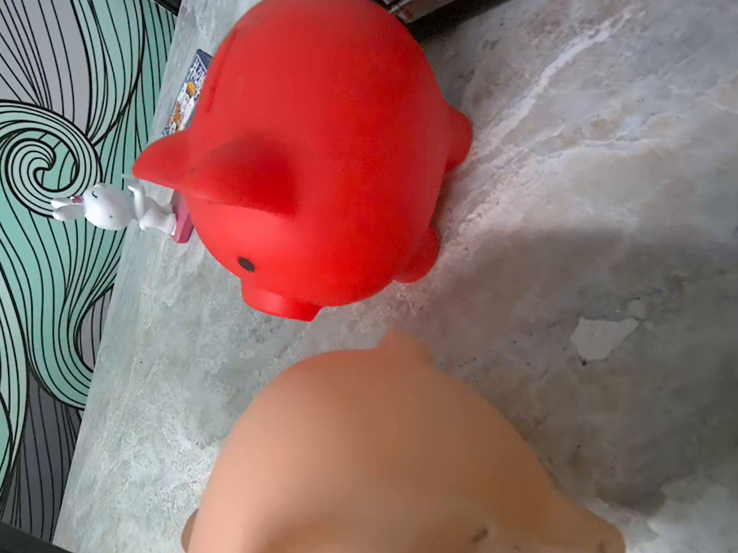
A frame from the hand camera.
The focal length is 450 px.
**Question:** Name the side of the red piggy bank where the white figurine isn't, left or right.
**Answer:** right

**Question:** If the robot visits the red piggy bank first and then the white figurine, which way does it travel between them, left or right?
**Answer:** left

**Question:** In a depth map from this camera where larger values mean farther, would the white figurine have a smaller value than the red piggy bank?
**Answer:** no

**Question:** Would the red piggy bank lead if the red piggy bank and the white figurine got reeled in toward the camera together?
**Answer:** yes

